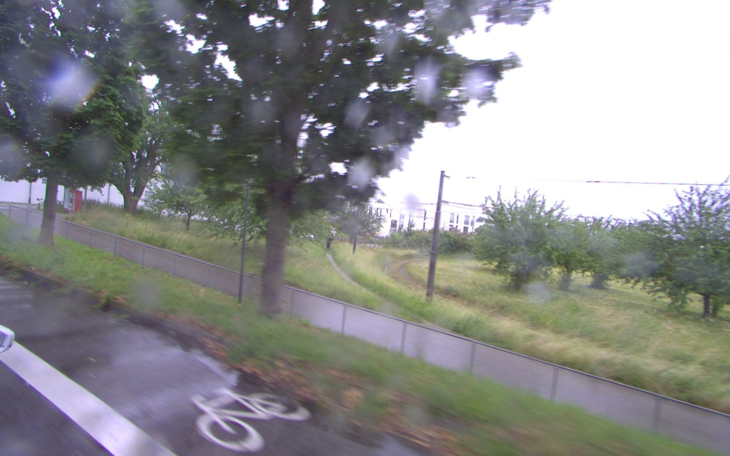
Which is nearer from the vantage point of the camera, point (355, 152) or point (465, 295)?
point (355, 152)

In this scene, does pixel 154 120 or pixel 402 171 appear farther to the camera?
pixel 154 120

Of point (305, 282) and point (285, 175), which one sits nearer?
point (285, 175)

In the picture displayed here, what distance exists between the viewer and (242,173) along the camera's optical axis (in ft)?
17.1

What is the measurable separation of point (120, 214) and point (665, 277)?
3842cm

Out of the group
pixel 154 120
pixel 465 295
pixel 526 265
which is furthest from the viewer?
pixel 154 120

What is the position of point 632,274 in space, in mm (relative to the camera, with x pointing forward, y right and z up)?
(22677, 16099, -2113)

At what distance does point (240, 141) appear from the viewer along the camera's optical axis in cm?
537

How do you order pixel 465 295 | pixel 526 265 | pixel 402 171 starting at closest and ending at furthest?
pixel 402 171 → pixel 526 265 → pixel 465 295

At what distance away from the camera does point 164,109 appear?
6513mm

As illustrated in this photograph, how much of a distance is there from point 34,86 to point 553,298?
83.9 feet

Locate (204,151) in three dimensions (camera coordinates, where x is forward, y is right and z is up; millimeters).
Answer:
(6308, -2725, 1398)

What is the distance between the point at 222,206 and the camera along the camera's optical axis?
6611 millimetres

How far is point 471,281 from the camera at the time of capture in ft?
103

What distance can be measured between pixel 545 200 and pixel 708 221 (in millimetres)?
8218

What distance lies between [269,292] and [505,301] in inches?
747

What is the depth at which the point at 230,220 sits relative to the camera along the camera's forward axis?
23072mm

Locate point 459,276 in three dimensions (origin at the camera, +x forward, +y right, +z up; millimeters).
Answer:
(34325, 8531, -3390)

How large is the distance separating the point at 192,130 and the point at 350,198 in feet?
9.34

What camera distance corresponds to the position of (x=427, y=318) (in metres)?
16.2

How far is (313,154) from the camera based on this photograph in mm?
8260

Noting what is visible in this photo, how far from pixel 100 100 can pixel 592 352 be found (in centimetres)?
1868

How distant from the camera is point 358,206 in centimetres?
665
